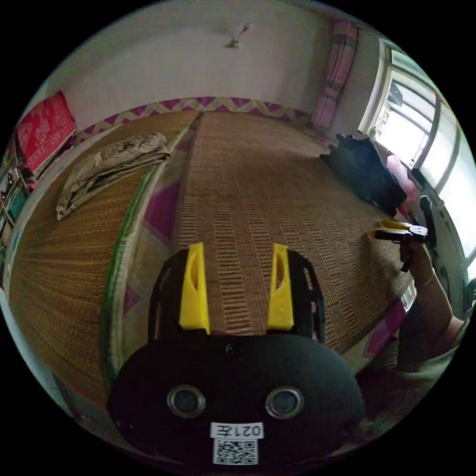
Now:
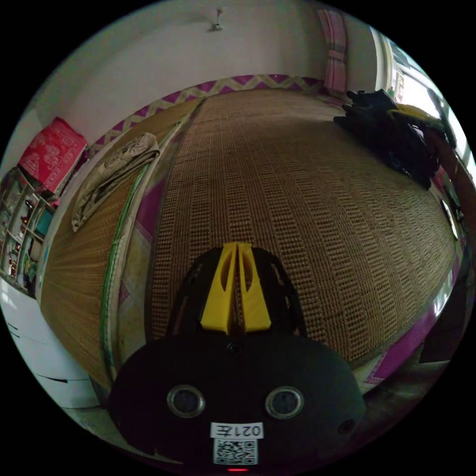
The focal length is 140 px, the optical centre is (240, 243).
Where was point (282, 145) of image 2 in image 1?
[283, 175]
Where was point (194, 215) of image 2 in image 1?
[217, 223]
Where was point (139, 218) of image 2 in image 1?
[148, 218]
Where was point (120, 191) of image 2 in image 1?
[123, 185]
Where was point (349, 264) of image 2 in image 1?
[337, 268]
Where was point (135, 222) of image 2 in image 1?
[143, 222]
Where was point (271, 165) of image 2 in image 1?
[277, 191]
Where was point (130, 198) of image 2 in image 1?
[139, 195]
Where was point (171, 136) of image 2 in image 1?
[175, 143]
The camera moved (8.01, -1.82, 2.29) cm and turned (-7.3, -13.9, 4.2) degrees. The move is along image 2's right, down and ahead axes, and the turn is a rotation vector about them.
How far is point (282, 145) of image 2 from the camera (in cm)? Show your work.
Match in image 1: (283, 175)
Lens distortion: too large to triangulate
Estimated depth ≈ 25.0 cm
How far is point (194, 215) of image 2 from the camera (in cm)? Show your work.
Match in image 1: (217, 223)
Lens distortion: small
Corrected for the turn = (217, 223) rotated by (7.3, 13.9, -4.2) degrees = (249, 205)
Disparity in x = 249 - 194 = 55 px
Pixels from centre = 249 - 240 = 9 px
Depth = (focal length × move right - pixels from centre × move ahead) / disparity = (140 × 8.01 - 9 × 2.29) / 55 = (1121.4 - 20.61) / 55 = 1100.79 / 55 = 20.0 cm
